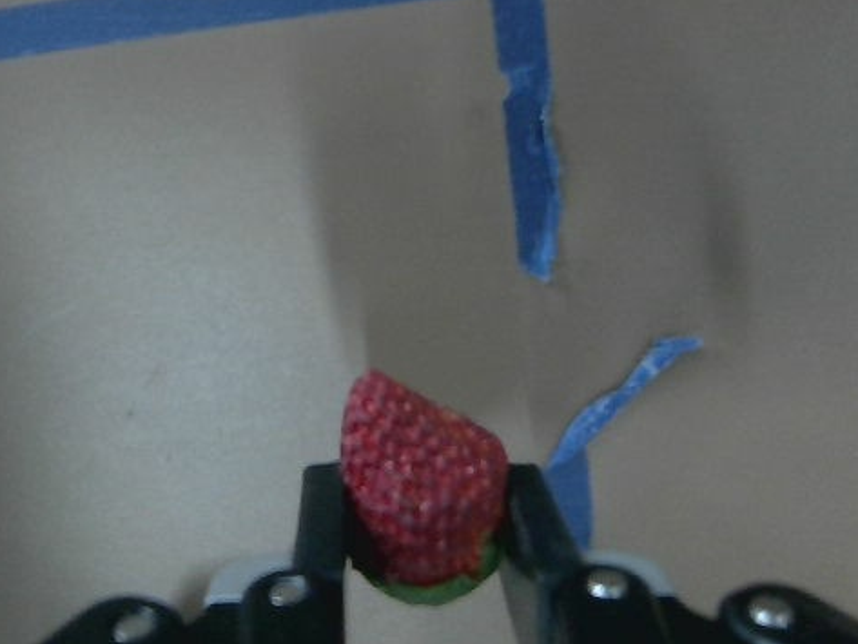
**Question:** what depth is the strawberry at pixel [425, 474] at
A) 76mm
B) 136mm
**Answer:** B)

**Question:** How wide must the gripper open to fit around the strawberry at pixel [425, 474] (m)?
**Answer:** 0.027m.

